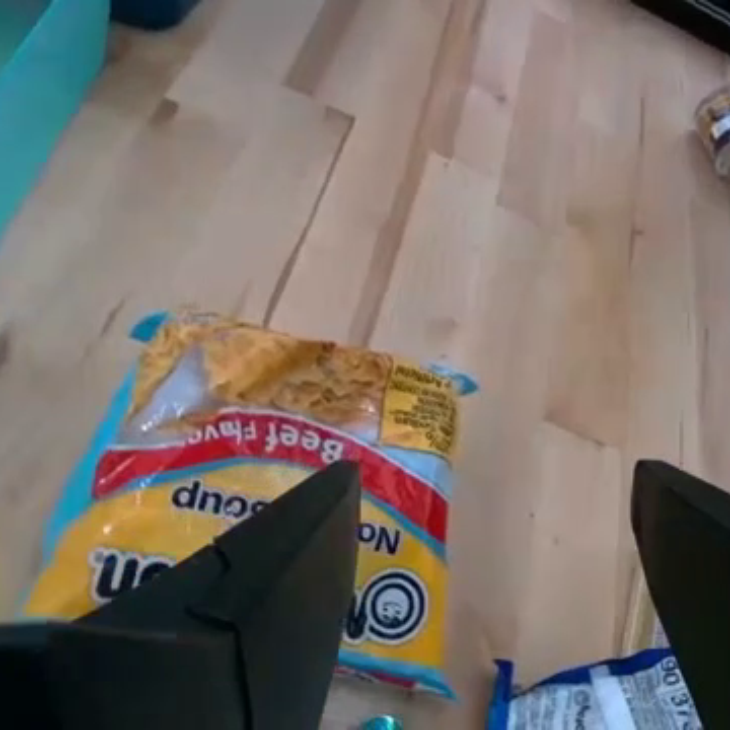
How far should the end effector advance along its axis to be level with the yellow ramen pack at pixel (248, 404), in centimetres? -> ~9 cm.
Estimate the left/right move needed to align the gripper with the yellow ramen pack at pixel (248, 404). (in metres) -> Left: 0.07 m.
